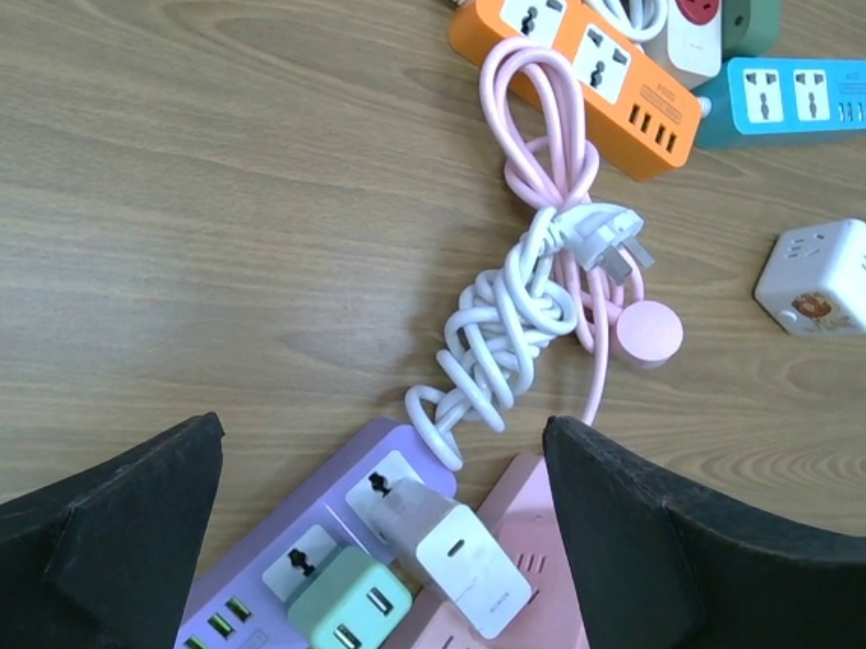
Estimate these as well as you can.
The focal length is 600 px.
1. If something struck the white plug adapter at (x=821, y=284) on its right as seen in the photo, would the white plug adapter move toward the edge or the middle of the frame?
the middle
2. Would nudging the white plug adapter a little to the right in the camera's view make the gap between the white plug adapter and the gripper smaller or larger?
larger
